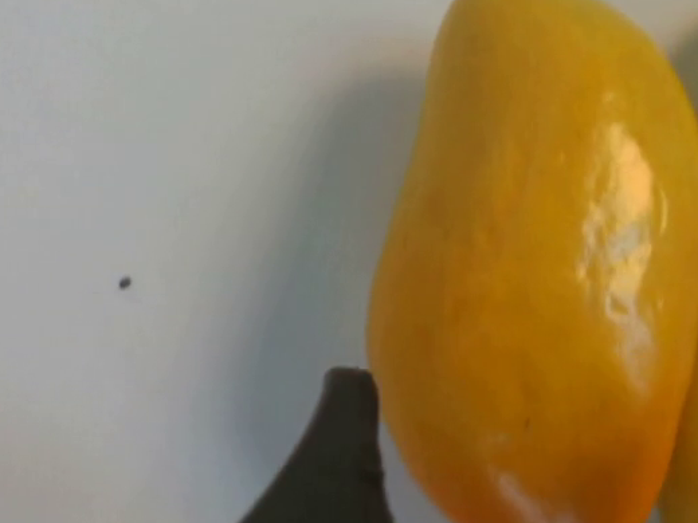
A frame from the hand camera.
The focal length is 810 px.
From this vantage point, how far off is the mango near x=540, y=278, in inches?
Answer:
5.6in
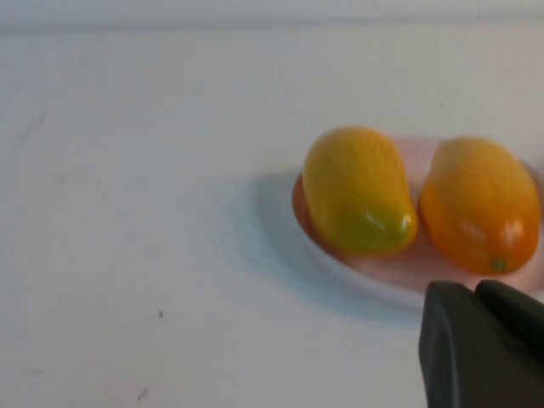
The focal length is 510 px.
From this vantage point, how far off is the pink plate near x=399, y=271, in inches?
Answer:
12.0in
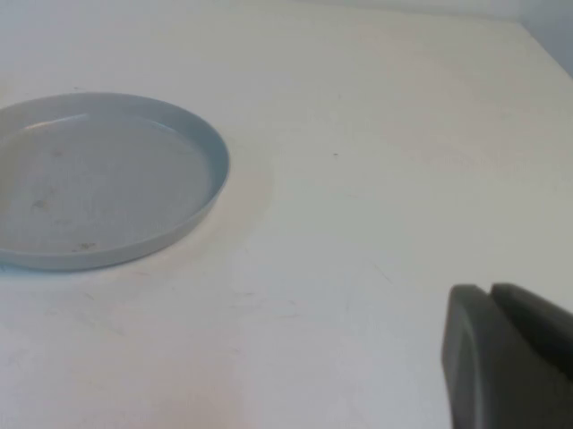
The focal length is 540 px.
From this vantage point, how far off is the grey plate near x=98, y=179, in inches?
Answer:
14.5in
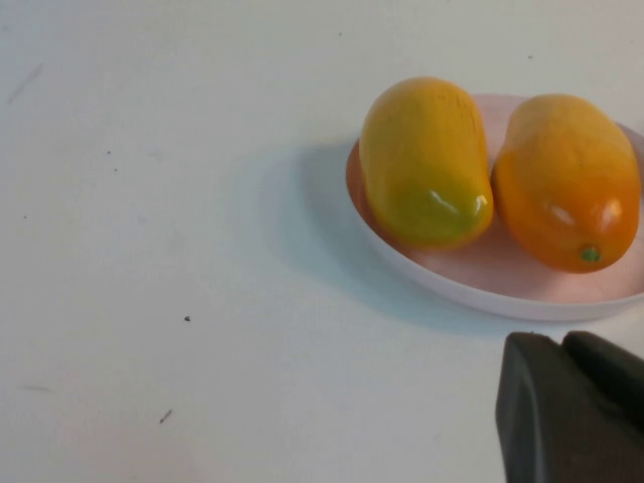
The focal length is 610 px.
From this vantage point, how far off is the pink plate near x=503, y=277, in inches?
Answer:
11.6in
